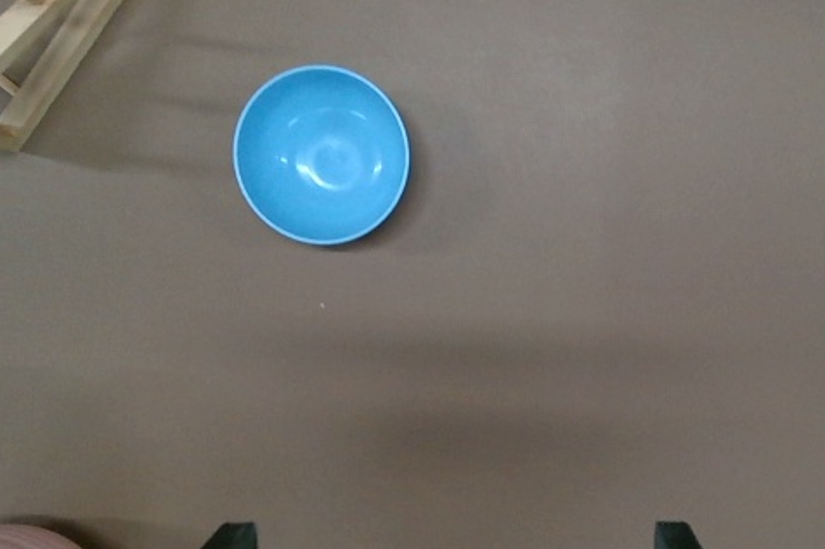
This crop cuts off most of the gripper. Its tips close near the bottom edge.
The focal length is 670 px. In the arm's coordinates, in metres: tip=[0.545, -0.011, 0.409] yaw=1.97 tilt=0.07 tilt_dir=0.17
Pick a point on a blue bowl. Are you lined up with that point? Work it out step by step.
Blue bowl: pixel (319, 137)
Spot straight below the gripper: (497, 278)
Offset right in the image ≈ -0.142 m
Offset up in the image ≈ 0.122 m
Image right, in the arm's axes = (cos(yaw), sin(yaw)) = (cos(1.97), sin(1.97)) = (-0.389, 0.921)
Image up, in the arm's axes = (-sin(yaw), cos(yaw)) = (-0.921, -0.389)
Move = offset right × image right + offset up × image up = -0.142 × (-0.389, 0.921) + 0.122 × (-0.921, -0.389) = (-0.057, -0.178) m
Target = tip + move = (0.545, -0.011) + (-0.057, -0.178) = (0.488, -0.189) m
Length of the move = √((-0.057)² + (-0.178)²) = 0.187 m
Lined up (within 0.02 m)? 0.187 ≥ 0.02, so no
